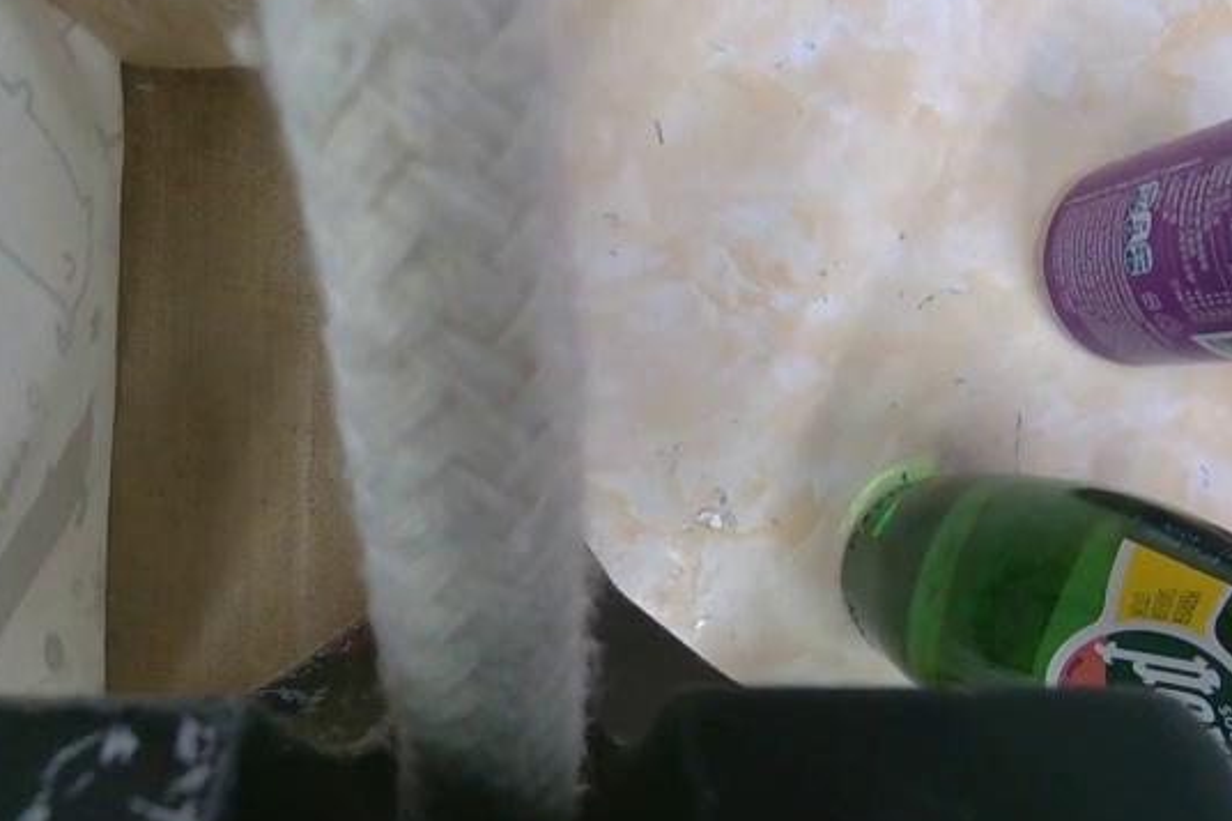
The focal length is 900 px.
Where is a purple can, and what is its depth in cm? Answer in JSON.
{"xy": [1157, 254], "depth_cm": 23.3}
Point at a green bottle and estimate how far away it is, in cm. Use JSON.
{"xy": [987, 578], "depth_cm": 20.8}
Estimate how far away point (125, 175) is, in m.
0.260
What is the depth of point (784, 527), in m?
0.279
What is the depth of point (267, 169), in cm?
26.4
